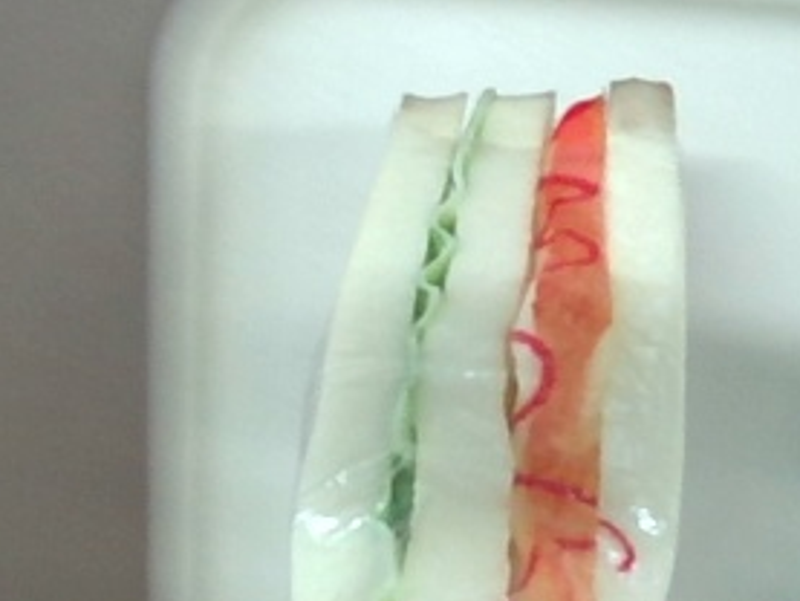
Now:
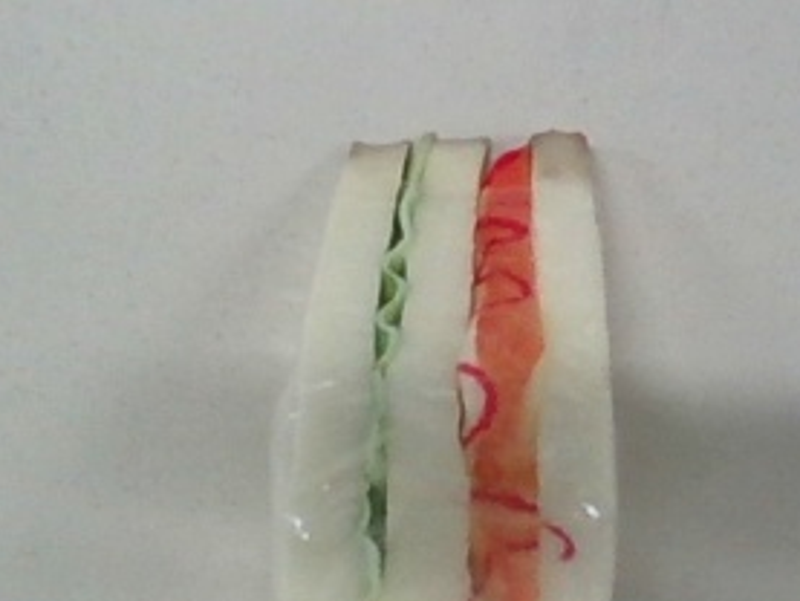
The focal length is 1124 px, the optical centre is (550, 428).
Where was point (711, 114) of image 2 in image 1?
out of view
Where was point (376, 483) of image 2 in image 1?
moved
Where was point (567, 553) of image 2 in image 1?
moved
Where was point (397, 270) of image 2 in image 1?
moved
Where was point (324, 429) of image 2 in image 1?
moved
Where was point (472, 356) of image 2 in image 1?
moved
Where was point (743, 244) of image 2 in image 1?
out of view
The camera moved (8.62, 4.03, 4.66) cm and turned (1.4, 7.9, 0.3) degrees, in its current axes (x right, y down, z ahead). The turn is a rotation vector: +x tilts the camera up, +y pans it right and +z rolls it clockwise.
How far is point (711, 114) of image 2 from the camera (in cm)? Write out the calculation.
Same point in image 1: out of view, so can't triangulate
Depth ~ 21.4 cm
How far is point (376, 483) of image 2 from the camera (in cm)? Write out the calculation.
Same point in image 1: it moved, so can't triangulate
Depth ~ 15.3 cm
